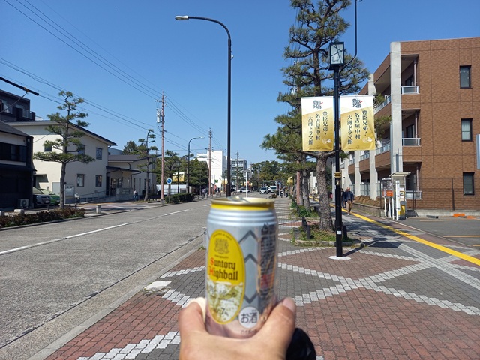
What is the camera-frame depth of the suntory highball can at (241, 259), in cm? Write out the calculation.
Edges: (243, 197), (239, 338)
Real span parallel to the image plane ~ 13.1 cm
Span in the image = sqrt((243 - 239)**2 + (338 - 197)**2) = 141 px
Focal length ~ 350 px
Depth = focal length * real span / span in the image = 350 * 13.1 / 141 = 32.5 cm
